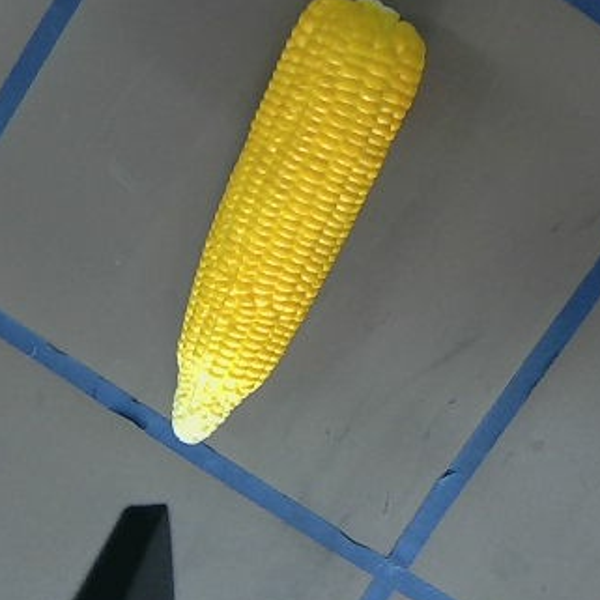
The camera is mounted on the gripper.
### In this image, is the corn at (x=337, y=103) less than 6.8 centimeters from the tips of the fingers? Yes or no?
No.

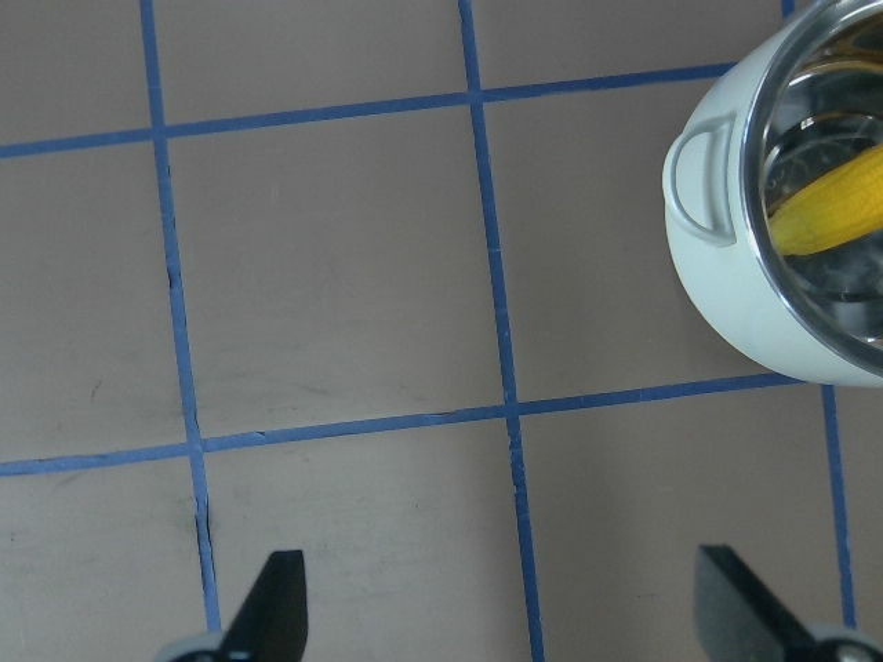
### In this image, is the corn at (x=832, y=213) less than 50 centimeters from the tips of the fingers? Yes or no?
Yes.

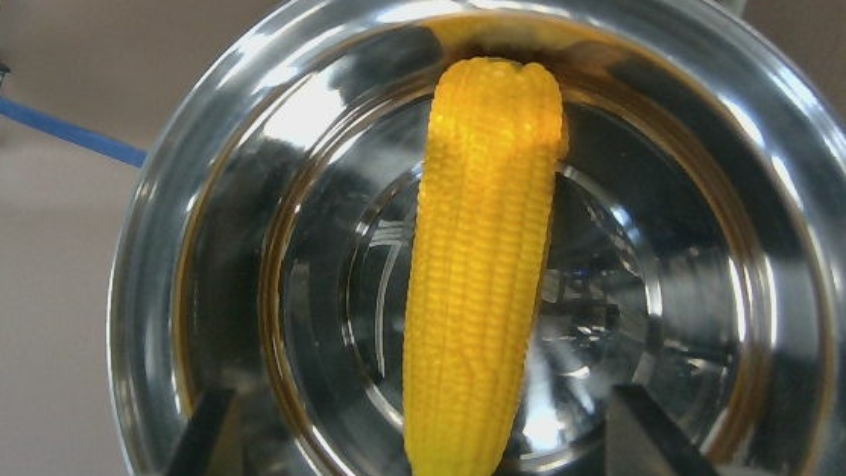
### In this image, is the corn at (x=497, y=133) less than 4.7 centimeters from the tips of the fingers? Yes or no?
No.

